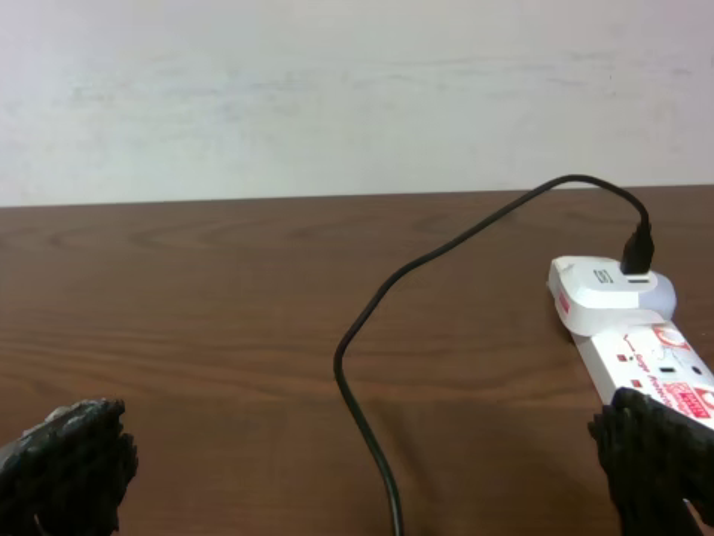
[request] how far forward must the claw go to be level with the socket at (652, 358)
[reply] 17.8 centimetres
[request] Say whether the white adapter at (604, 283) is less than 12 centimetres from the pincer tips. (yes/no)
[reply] no
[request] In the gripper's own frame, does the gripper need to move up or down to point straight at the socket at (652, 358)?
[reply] down
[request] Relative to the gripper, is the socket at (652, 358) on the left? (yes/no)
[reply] no
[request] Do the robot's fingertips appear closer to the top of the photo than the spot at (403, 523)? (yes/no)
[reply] yes
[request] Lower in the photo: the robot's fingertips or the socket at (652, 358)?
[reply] the robot's fingertips
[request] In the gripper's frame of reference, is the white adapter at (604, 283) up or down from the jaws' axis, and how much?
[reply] 7.0 centimetres down
